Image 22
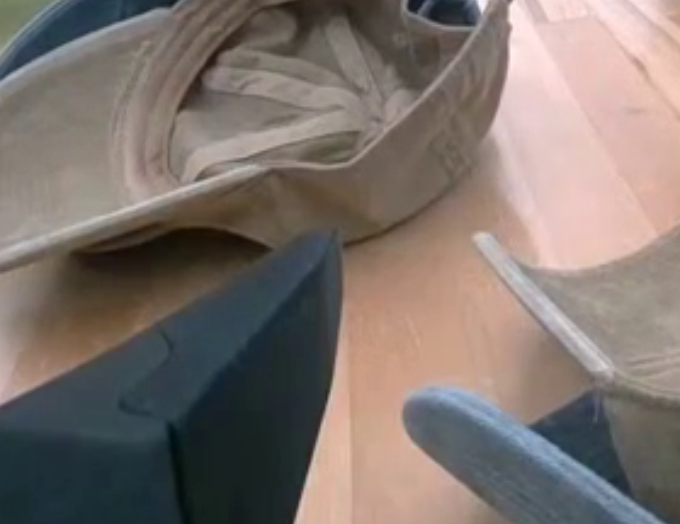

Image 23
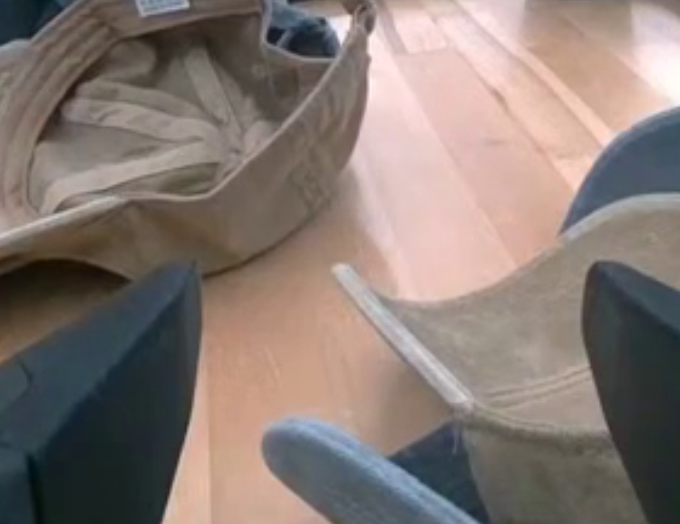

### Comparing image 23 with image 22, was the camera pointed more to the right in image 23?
yes

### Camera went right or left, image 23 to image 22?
left

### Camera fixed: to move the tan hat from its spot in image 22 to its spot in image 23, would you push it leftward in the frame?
yes

